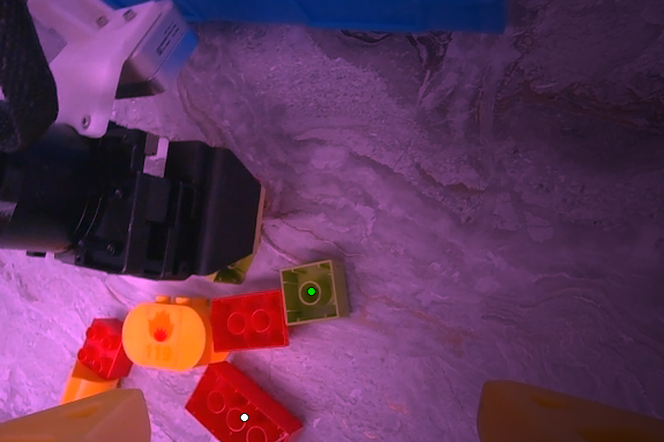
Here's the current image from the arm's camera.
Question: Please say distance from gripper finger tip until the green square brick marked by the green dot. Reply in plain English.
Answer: Looks like 15.8 centimetres.

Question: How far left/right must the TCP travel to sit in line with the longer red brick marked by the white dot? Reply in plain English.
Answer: From here, 3.6 centimetres left.

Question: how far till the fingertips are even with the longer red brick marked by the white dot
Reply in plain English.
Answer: Estimated 11.5 centimetres.

